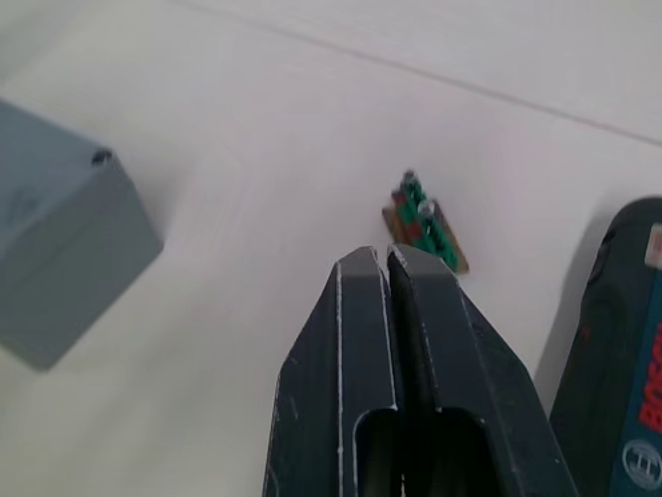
measured distance the spot at pixel (254,261) to the lid at (14,185):
9.1 cm
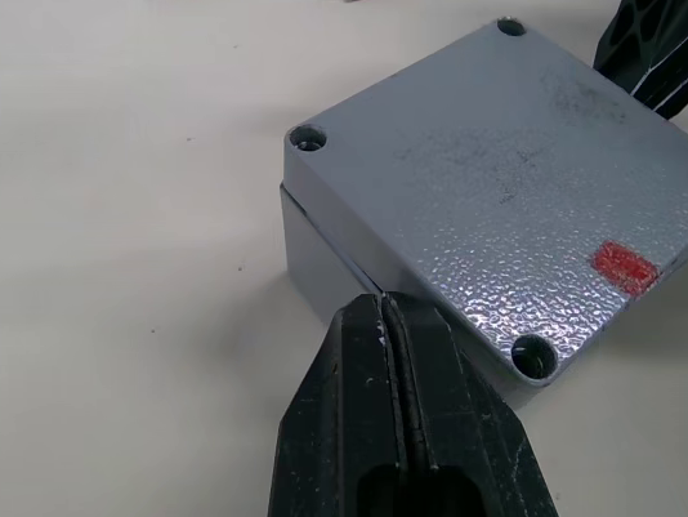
measured distance the spot at pixel (562,330) to the spot at pixel (387,99):
6.2 cm
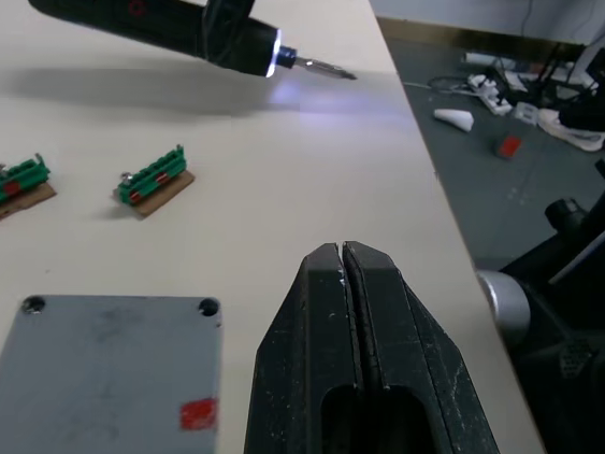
measured distance the spot at pixel (469,292) to the grey box at (97,385):
19.5 cm
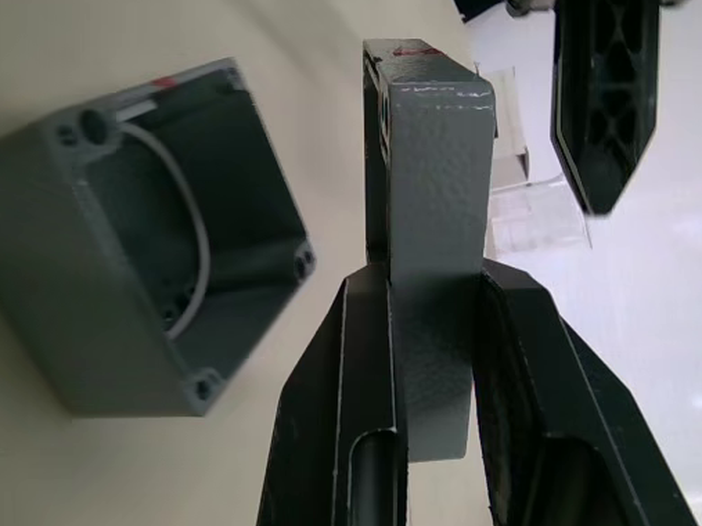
measured distance the box at (130,270) to the spot at pixel (399,71):
6.8 cm
